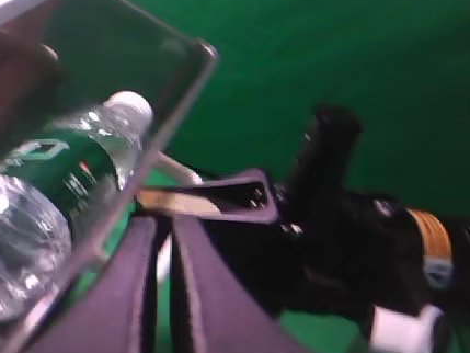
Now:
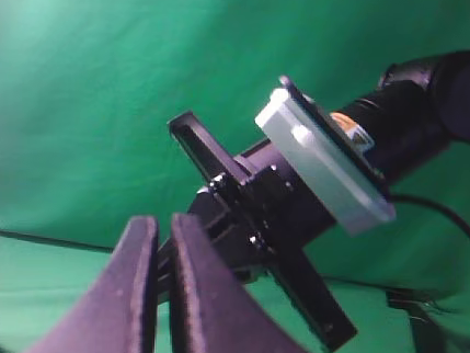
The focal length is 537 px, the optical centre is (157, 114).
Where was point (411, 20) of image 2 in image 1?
out of view
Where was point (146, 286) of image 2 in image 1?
on the gripper
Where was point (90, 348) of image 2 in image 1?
on the gripper
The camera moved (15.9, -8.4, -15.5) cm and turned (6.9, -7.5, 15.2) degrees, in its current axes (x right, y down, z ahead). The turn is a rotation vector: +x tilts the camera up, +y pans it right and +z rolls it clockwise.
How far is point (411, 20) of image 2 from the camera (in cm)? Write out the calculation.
Match in image 1: out of view, so can't triangulate
Depth ≈ 59.5 cm
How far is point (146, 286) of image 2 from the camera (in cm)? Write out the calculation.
Match in image 1: it moves with the camera, so can't triangulate
Depth ≈ 8.7 cm
